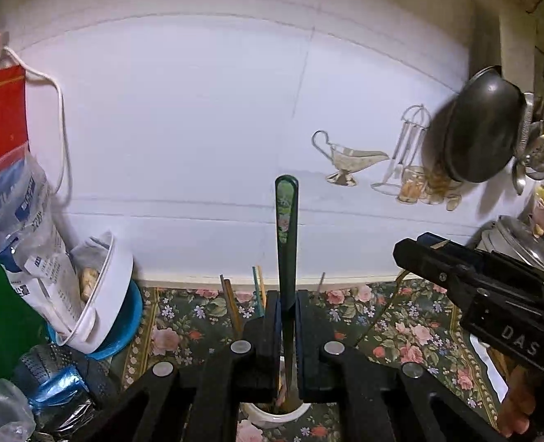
Of the floral tablecloth at (412,331) and the white cup at (260,416), nearest the camera position is the white cup.
Of point (445,177) and the dark wok at (478,130), nearest the camera position is the dark wok at (478,130).
Of point (256,176) and point (194,65), nearest the camera position is point (194,65).
Of the white bowl at (112,290) and point (168,378), nearest the camera position is point (168,378).
Of point (483,111) and point (190,247), nearest the camera position is point (483,111).
The z-distance from the camera to point (85,204) is 332mm.
